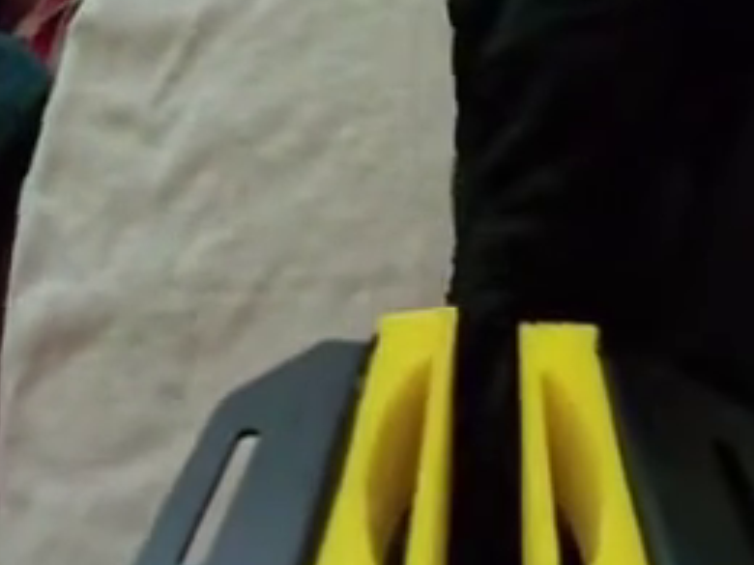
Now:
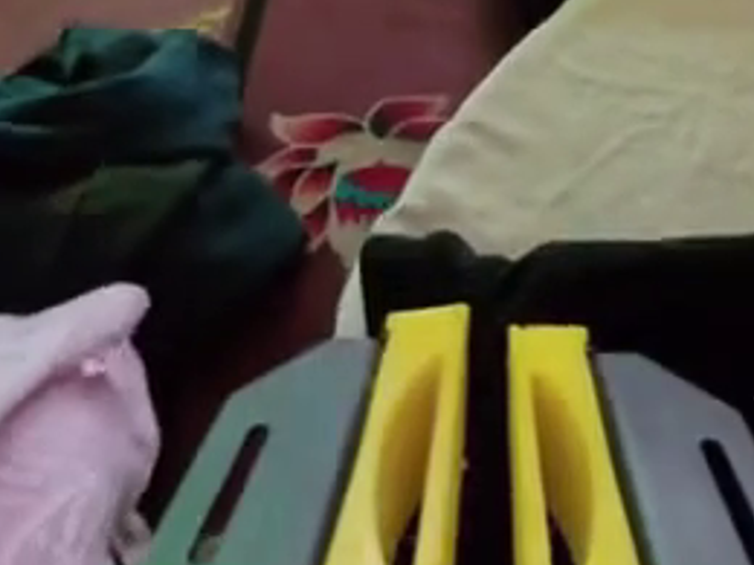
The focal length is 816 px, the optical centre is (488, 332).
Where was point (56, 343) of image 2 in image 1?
out of view
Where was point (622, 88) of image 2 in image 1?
out of view
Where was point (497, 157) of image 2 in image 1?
out of view
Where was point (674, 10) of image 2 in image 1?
out of view
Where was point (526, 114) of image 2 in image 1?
out of view
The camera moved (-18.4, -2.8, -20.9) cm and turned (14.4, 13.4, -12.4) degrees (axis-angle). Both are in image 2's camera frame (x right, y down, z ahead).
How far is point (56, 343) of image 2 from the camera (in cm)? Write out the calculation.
In image 1: out of view, so can't triangulate
Depth ≈ 30.6 cm
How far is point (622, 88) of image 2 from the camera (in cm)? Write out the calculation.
In image 1: out of view, so can't triangulate
Depth ≈ 59.2 cm
